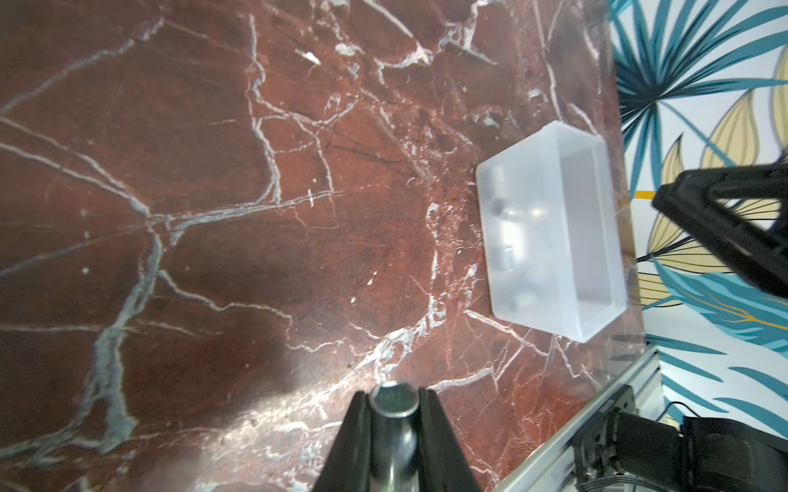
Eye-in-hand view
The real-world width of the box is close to 12.5 cm.
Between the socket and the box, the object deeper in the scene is the box.
